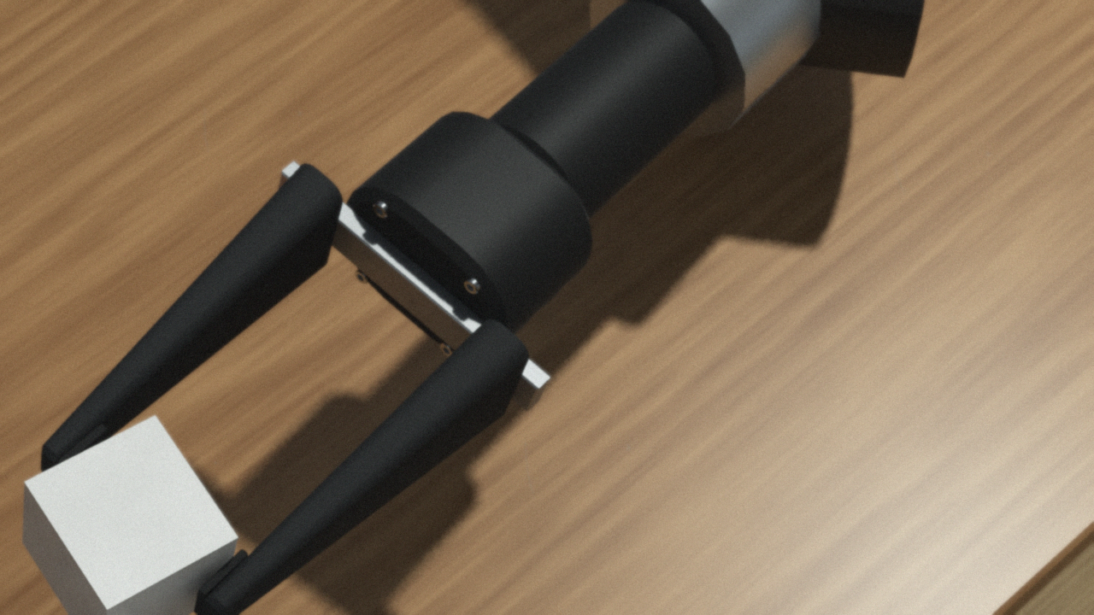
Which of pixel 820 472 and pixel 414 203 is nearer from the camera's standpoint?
pixel 414 203

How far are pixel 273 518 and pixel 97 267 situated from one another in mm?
116

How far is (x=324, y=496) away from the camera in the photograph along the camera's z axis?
0.553 m

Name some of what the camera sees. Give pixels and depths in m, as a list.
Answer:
- block [126, 527]: 0.530 m

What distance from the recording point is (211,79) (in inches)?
30.69

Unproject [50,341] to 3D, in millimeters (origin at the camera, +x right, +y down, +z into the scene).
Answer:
(-170, 12, 727)

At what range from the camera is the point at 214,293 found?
1.881ft

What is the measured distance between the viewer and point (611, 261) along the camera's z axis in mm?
746

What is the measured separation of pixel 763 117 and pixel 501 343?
0.757ft

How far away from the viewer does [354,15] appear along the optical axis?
2.605 feet

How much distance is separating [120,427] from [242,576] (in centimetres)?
6.0

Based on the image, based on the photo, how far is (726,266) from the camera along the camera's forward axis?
2.445 ft

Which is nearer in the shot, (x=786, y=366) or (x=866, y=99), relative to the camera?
(x=786, y=366)

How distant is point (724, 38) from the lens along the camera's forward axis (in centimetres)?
64.9

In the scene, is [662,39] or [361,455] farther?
[662,39]

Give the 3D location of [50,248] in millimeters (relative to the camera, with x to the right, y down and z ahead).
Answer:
(-174, -21, 745)

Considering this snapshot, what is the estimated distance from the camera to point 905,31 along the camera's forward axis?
0.678 metres
